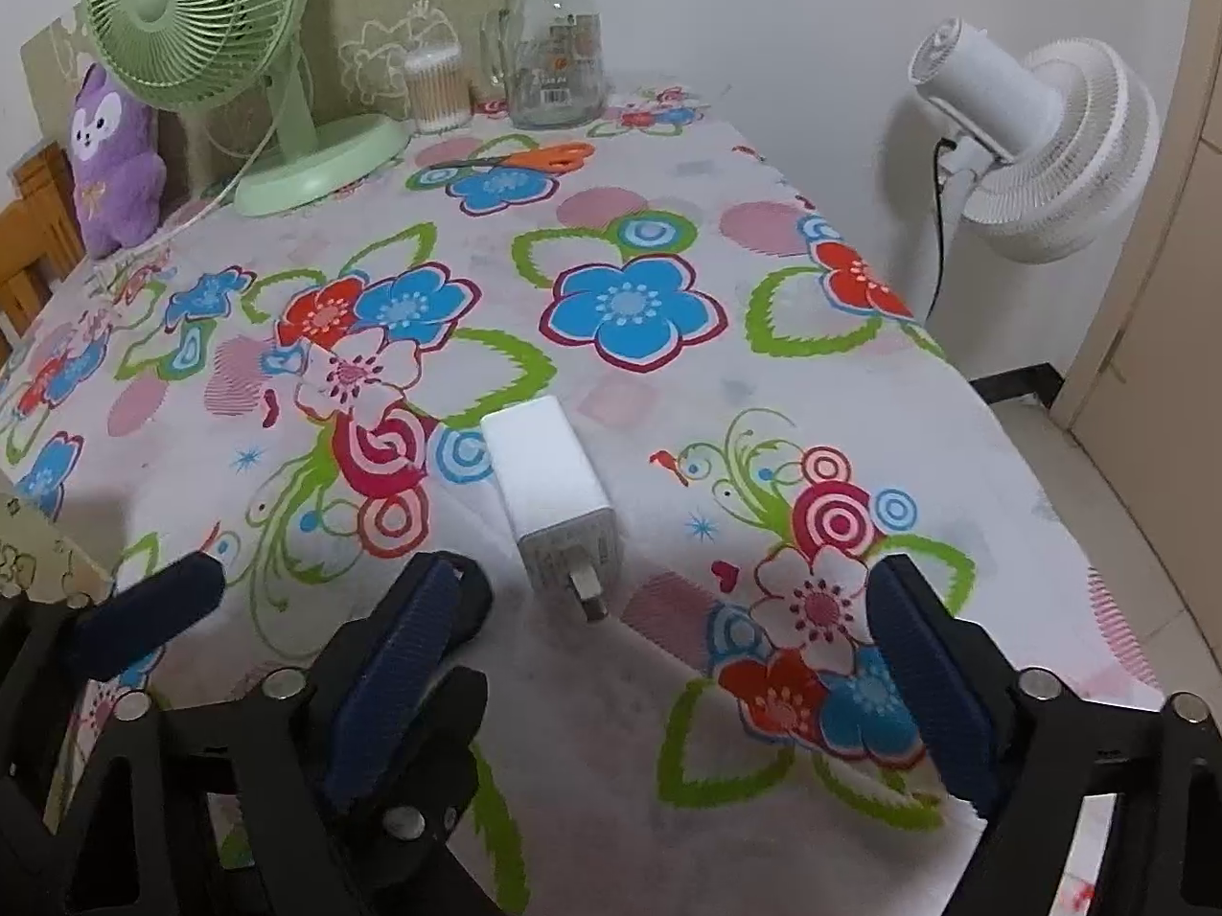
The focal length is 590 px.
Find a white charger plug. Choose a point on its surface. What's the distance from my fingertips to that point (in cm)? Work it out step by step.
Where the fingertips would meet: at (665, 566), depth ≈ 12.9 cm
White charger plug: at (561, 515), depth ≈ 14.1 cm
Forward = object depth - fingertip depth = 14.1 - 12.9 = 1.2 cm
Right of the fingertips ≈ -2.5 cm
Down from the fingertips ≈ -0.9 cm
Straight-line distance = √(forward² + right² + down²) = √(1.2² + (-2.5)² + (-0.9)²) = 2.9 cm
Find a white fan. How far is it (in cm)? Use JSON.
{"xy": [1056, 129], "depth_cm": 44.8}
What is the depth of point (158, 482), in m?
0.193
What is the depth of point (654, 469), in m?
0.196
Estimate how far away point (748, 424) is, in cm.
20.8
